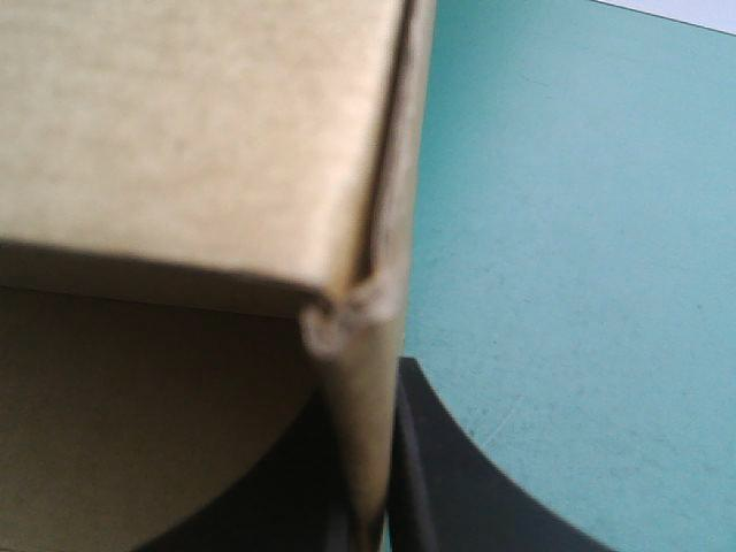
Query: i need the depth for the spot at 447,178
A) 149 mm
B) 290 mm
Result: B
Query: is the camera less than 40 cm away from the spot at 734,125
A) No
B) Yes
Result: B
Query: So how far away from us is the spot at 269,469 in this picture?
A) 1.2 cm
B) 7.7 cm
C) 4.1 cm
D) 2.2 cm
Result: B
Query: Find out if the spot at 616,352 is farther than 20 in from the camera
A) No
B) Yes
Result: A
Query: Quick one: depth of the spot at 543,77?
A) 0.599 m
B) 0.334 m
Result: B
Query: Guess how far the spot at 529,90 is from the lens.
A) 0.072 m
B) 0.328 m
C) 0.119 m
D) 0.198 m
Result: B
